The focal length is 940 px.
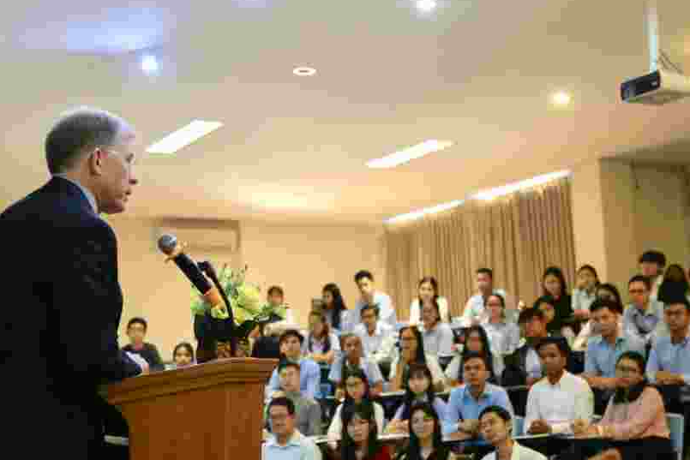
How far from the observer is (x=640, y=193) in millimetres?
10561

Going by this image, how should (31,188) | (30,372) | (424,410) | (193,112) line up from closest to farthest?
1. (30,372)
2. (424,410)
3. (193,112)
4. (31,188)

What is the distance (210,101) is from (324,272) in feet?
22.5

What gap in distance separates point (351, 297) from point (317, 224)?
121 centimetres

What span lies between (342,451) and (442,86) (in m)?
2.92

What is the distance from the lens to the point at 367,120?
7.90 metres

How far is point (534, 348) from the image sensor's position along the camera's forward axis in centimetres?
696

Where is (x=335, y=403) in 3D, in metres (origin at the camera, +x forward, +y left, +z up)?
(7.10, 0.07, -1.31)

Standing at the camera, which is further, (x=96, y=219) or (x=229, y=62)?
(x=229, y=62)

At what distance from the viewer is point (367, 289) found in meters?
9.05

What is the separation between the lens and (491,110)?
7800 millimetres

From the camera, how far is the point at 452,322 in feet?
31.7

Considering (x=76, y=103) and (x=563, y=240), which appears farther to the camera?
(x=563, y=240)

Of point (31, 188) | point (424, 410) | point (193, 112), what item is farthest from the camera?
point (31, 188)

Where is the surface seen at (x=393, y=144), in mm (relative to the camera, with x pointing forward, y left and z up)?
(8800, -449, 802)

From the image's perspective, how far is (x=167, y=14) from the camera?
17.8 feet

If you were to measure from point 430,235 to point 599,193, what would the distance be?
321 cm

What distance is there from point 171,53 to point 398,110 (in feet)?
7.20

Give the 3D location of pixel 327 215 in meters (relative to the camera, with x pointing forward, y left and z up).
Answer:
(13.04, 0.25, 0.20)

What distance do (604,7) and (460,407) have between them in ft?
8.67

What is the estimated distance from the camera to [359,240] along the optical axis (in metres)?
14.1

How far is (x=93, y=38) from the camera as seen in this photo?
571 cm

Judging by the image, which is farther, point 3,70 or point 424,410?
point 3,70
